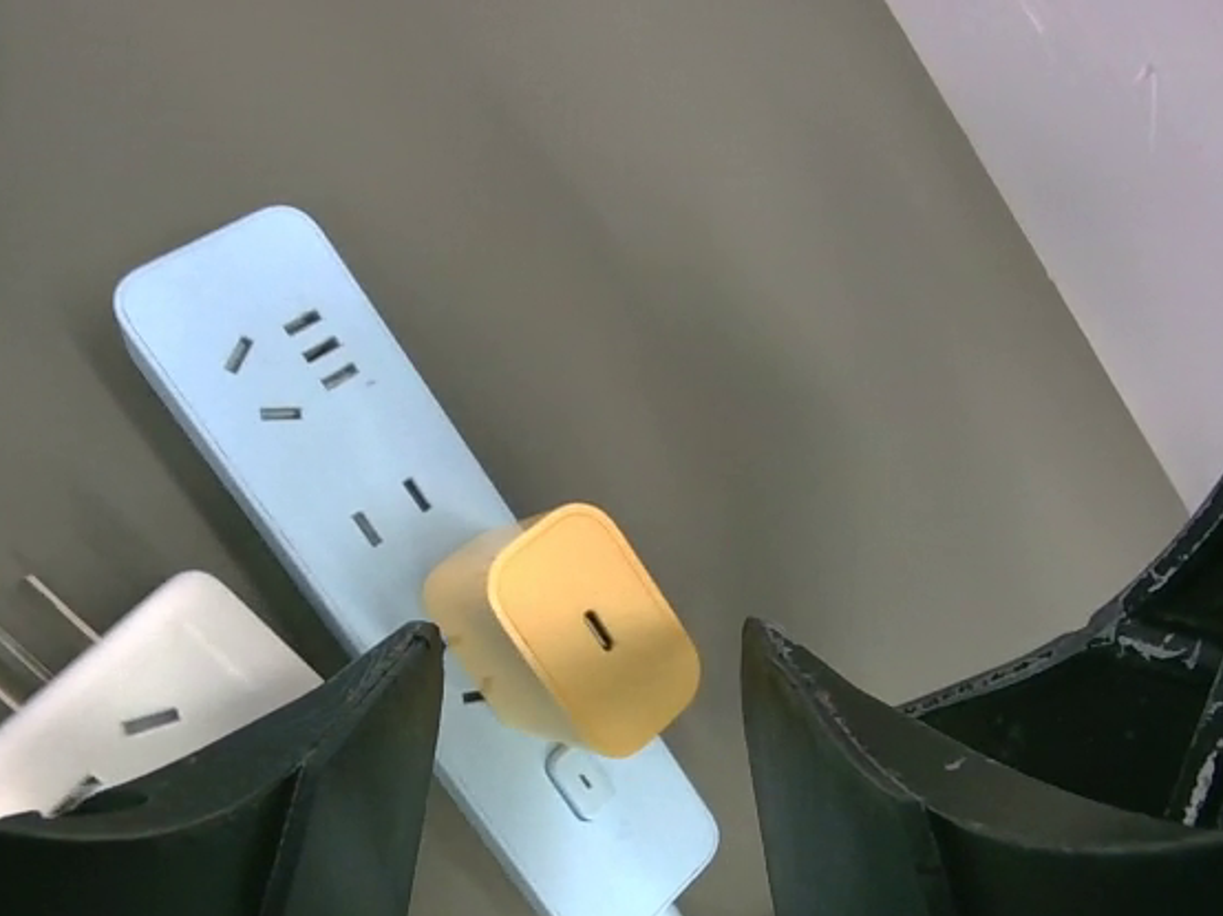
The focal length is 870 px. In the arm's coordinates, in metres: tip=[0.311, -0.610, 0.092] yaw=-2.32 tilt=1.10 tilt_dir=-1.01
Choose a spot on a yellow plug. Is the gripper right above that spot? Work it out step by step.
Yellow plug: pixel (550, 608)
Spot straight below the gripper: (588, 642)
Gap right in the image ≈ -0.008 m
Gap up in the image ≈ 0.006 m
Image right, in the arm's axes = (cos(yaw), sin(yaw)) = (cos(-2.32), sin(-2.32)) = (-0.681, -0.732)
Image up, in the arm's axes = (-sin(yaw), cos(yaw)) = (0.732, -0.681)
Move = gap right × image right + gap up × image up = -0.008 × (-0.681, -0.732) + 0.006 × (0.732, -0.681) = (0.010, 0.002) m
Target = tip + move = (0.311, -0.610) + (0.010, 0.002) = (0.321, -0.608) m
Distance to move = √(0.010² + 0.002²) = 0.010 m
Lined up (within 0.02 m)? 0.010 < 0.02, so yes
